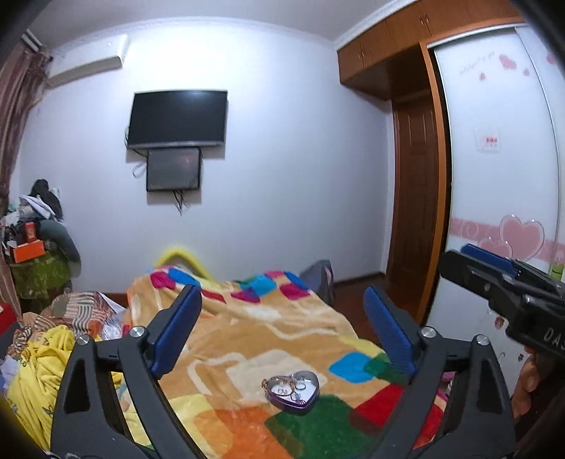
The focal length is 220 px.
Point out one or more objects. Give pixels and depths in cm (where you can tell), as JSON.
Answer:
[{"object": "white wardrobe", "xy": [501, 176]}, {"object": "wooden door", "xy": [416, 197], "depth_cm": 177.6}, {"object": "purple heart-shaped tin", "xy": [292, 390], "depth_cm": 32.3}, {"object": "colourful blanket", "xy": [247, 339], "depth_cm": 48.4}]

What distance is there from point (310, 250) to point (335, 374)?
59.33 inches

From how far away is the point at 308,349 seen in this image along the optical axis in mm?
473

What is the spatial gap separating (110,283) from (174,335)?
1.80m

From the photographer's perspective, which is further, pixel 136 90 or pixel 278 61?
pixel 278 61

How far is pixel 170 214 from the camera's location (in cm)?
139.7

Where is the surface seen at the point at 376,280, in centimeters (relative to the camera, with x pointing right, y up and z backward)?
(102.5, -57.9, -219.2)

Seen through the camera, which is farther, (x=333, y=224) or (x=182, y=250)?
(x=333, y=224)

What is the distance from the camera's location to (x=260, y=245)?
1.69 m

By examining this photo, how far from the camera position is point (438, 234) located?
100.6 cm

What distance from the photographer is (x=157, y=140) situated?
3.963 feet

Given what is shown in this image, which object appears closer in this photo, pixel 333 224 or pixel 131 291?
pixel 131 291

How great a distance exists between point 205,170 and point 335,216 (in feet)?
3.82

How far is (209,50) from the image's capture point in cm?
124.3

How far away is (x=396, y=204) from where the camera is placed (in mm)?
2029

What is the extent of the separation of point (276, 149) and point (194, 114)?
679 mm

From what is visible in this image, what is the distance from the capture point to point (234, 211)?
1.57m

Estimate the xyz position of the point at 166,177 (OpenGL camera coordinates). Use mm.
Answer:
(-781, 338, -1279)
